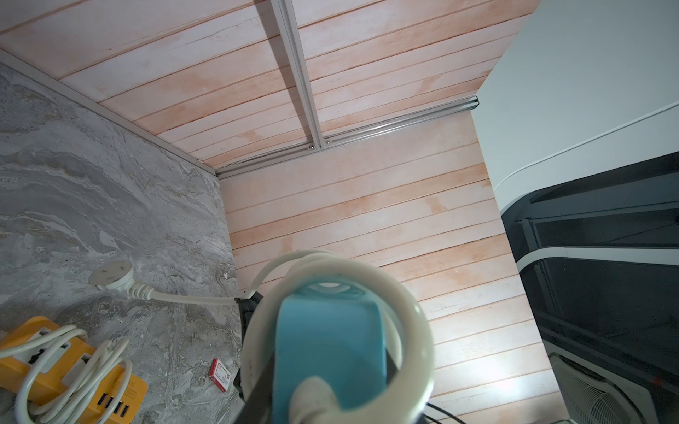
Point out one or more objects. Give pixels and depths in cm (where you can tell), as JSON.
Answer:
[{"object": "thick white cord", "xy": [353, 273]}, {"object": "blue power strip", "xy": [330, 352], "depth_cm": 7.2}, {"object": "little red box", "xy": [219, 374], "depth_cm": 55.2}, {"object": "pink wooden wall", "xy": [367, 205], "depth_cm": 83.4}, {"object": "grey table", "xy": [74, 184], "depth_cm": 35.3}, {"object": "yellow power strip", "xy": [133, 386], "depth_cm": 30.9}]

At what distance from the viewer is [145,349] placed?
40.0 cm

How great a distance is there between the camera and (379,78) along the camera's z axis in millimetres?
618

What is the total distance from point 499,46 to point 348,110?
0.413m

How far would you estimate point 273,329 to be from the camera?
0.085 metres

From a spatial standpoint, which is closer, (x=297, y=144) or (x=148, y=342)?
(x=148, y=342)

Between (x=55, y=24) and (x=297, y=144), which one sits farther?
(x=297, y=144)

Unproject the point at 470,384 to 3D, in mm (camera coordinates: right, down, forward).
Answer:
(437, 502, 757)

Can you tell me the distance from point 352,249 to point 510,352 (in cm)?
59.2

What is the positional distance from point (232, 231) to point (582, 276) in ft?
10.603

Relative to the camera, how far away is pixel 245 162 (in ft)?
2.717

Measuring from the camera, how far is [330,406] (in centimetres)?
6.6

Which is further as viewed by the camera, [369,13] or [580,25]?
[580,25]

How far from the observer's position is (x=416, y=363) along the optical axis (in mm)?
72

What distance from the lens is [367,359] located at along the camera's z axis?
7.2 cm

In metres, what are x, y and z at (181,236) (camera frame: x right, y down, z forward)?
(-0.353, 0.043, 0.555)

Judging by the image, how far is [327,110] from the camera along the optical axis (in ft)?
2.262

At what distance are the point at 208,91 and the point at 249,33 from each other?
159 mm
